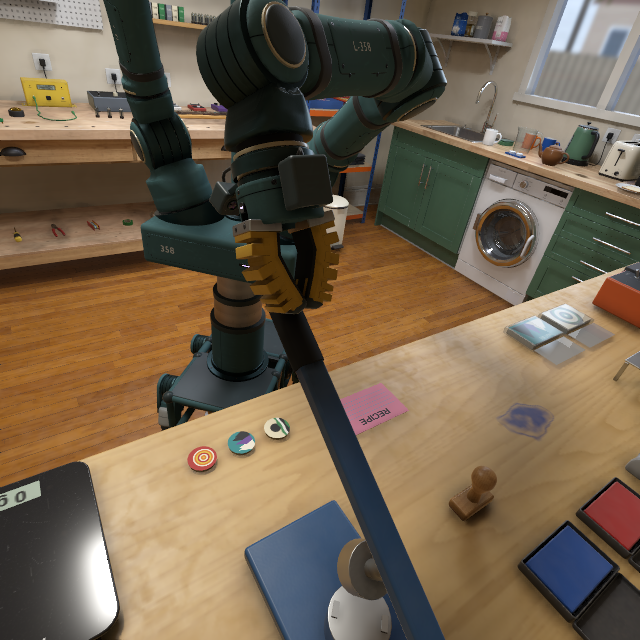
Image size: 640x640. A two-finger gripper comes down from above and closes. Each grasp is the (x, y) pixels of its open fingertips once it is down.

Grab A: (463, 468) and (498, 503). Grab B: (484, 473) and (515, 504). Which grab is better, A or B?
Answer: A

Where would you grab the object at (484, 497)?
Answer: [[465, 470], [496, 501]]

